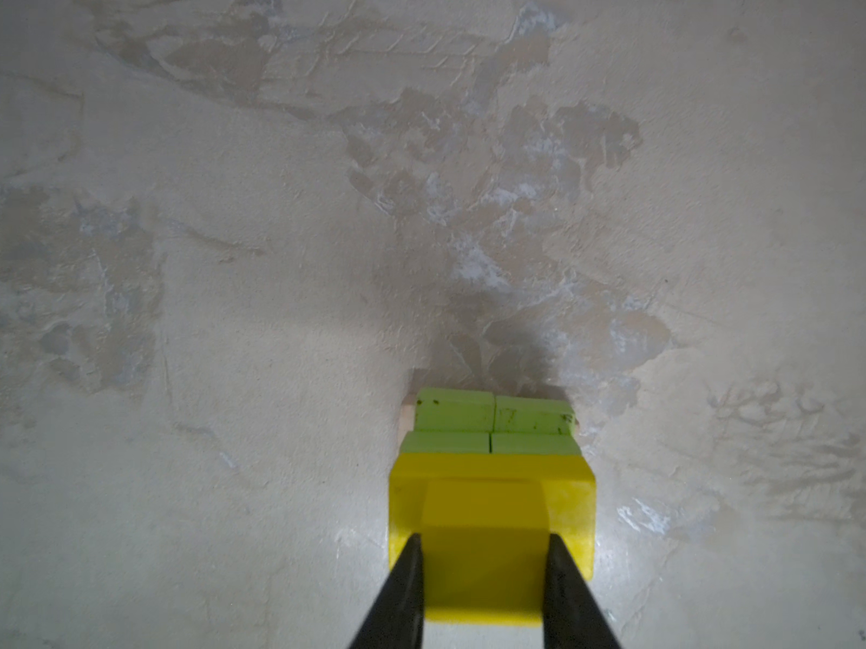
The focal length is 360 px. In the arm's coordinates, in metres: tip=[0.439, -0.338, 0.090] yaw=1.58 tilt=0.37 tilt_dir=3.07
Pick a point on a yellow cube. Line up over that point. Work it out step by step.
Yellow cube: pixel (484, 574)
Going straight down, the gripper lands at: (482, 523)
Gap right in the picture ≈ 0.001 m
Gap up in the picture ≈ -0.007 m
Picture right, in the arm's axes = (cos(yaw), sin(yaw)) = (cos(1.58), sin(1.58)) = (-0.009, 1.000)
Picture up, in the arm's axes = (-sin(yaw), cos(yaw)) = (-1.000, -0.009)
Move = gap right × picture right + gap up × picture up = 0.001 × (-0.009, 1.000) + (-0.007) × (-1.000, -0.009) = (0.007, 0.001) m
Goal = tip + move = (0.439, -0.338) + (0.007, 0.001) = (0.446, -0.337) m
Length of the move = √(0.007² + 0.001²) = 0.007 m
Lined up to begin with (within 0.02 m)? 0.007 < 0.02, so yes
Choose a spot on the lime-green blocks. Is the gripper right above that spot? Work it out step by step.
Lime-green blocks: pixel (492, 428)
Going straight down, the gripper lands at: (482, 523)
Gap right in the picture ≈ 0.006 m
Gap up in the picture ≈ 0.008 m
Picture right, in the arm's axes = (cos(yaw), sin(yaw)) = (cos(1.58), sin(1.58)) = (-0.009, 1.000)
Picture up, in the arm's axes = (-sin(yaw), cos(yaw)) = (-1.000, -0.009)
Move = gap right × picture right + gap up × picture up = 0.006 × (-0.009, 1.000) + 0.008 × (-1.000, -0.009) = (-0.008, 0.006) m
Goal = tip + move = (0.439, -0.338) + (-0.008, 0.006) = (0.431, -0.332) m
Length of the move = √((-0.008)² + 0.006²) = 0.010 m
Lined up (within 0.02 m)? 0.010 < 0.02, so yes
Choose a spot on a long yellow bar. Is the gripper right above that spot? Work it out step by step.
Long yellow bar: pixel (492, 470)
Going straight down, the gripper lands at: (482, 523)
Gap right in the picture ≈ 0.004 m
Gap up in the picture ≈ 0.006 m
Picture right, in the arm's axes = (cos(yaw), sin(yaw)) = (cos(1.58), sin(1.58)) = (-0.009, 1.000)
Picture up, in the arm's axes = (-sin(yaw), cos(yaw)) = (-1.000, -0.009)
Move = gap right × picture right + gap up × picture up = 0.004 × (-0.009, 1.000) + 0.006 × (-1.000, -0.009) = (-0.006, 0.004) m
Goal = tip + move = (0.439, -0.338) + (-0.006, 0.004) = (0.433, -0.334) m
Length of the move = √((-0.006)² + 0.004²) = 0.007 m
Lined up (within 0.02 m)? 0.007 < 0.02, so yes
